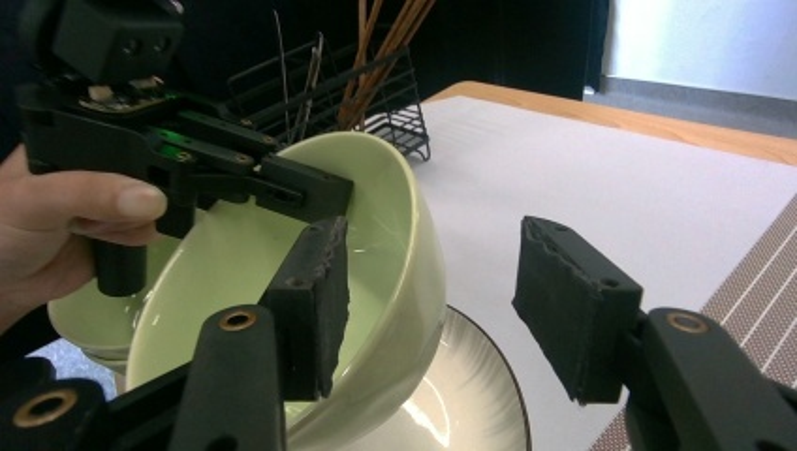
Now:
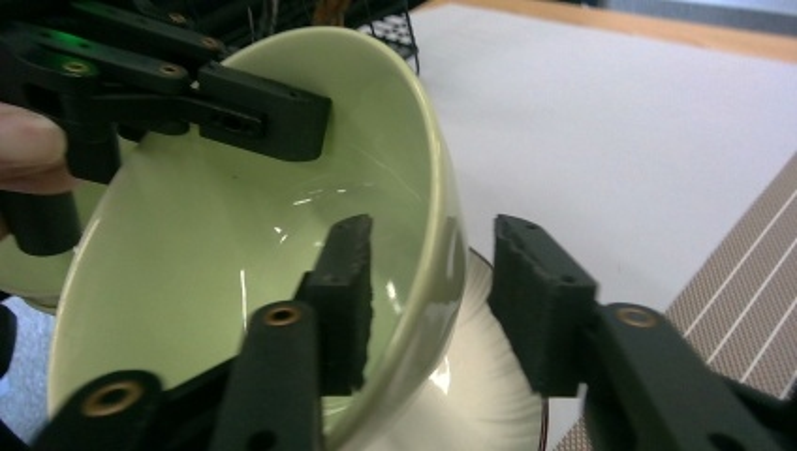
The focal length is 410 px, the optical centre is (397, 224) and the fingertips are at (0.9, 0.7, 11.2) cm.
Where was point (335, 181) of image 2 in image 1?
[354, 242]
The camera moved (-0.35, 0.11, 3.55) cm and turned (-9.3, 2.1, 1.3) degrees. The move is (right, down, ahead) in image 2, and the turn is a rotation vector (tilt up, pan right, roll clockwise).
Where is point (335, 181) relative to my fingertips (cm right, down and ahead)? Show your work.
Match in image 1: (354, 242)
Lens distortion: small
Corrected for the turn = (354, 242) rotated by (9.3, -2.1, -1.3) degrees = (338, 176)
Shift in y = 176 − 181 = -5 px, too small to triangulate
Estimated depth ≈ 15.2 cm
Right of the camera = (x − centre x) × depth ÷ focal length = (335 − 397) × 15.2 ÷ 410 = -2.3 cm
Down from the camera = (y − centre y) × depth ÷ focal length = (181 − 224) × 15.2 ÷ 410 = -1.6 cm
From the fingertips = (right, down, depth) − fingertips = (-2.3, -1.6, 15.2) − (0.9, 0.7, 11.2) = (-3.2, -2.3, 4.0) cm
Would closing now pinch that exact spot? no
